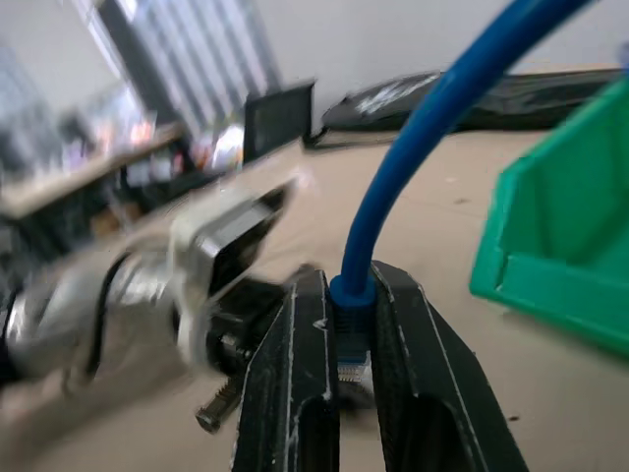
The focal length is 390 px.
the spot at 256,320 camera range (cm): 19
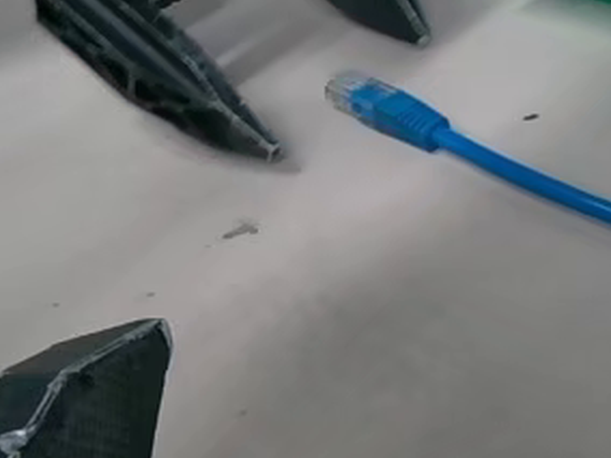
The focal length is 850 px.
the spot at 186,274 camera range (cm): 20
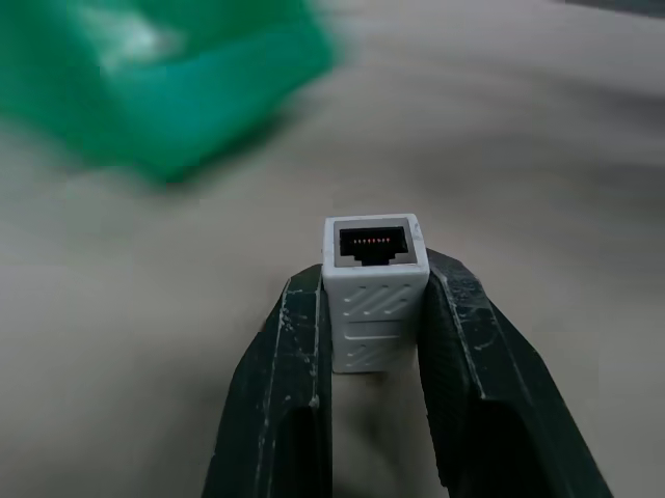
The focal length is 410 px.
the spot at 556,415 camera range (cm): 6
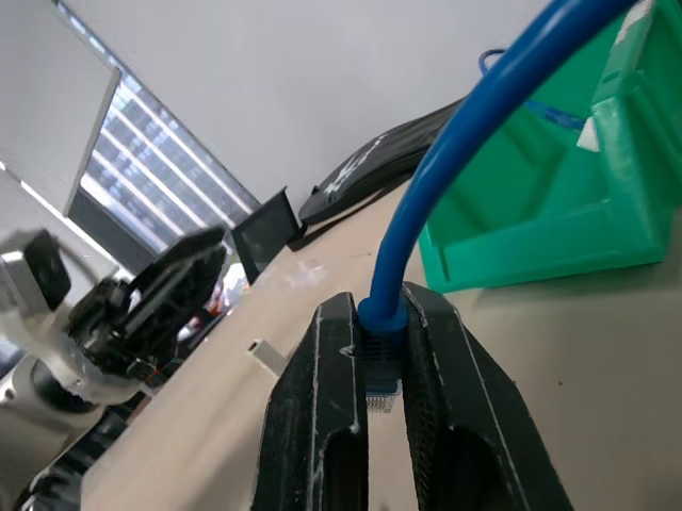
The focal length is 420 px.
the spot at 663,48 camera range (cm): 19
